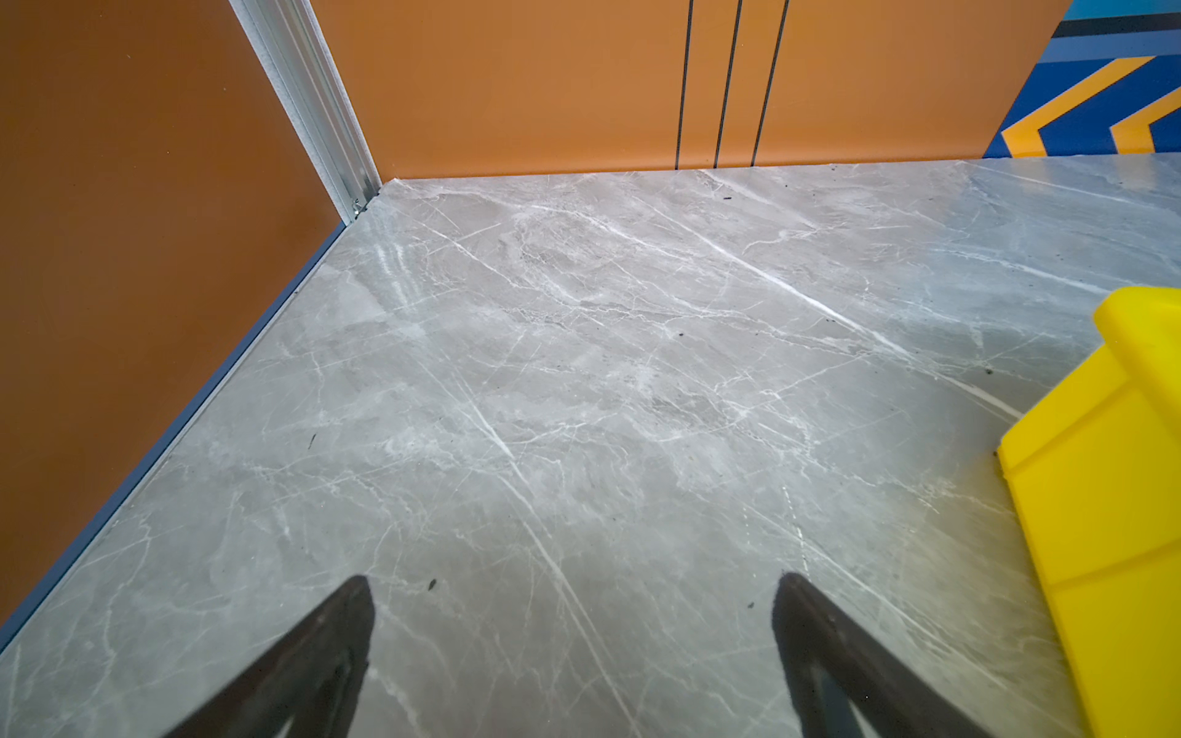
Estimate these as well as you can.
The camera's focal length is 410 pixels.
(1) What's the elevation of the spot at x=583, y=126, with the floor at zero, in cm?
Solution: 2.5 centimetres
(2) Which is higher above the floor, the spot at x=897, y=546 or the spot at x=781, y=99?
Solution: the spot at x=781, y=99
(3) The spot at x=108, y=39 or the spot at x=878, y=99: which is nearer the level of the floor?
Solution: the spot at x=878, y=99
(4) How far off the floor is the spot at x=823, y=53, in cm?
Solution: 6.9 centimetres
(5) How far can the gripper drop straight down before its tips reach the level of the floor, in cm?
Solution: 7.2 centimetres
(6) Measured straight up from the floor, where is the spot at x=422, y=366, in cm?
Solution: 0.0 centimetres
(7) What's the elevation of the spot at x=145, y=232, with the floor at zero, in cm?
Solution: 5.5 centimetres
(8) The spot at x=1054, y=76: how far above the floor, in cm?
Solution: 4.2 centimetres
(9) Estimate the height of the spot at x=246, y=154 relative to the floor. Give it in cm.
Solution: 5.7 centimetres
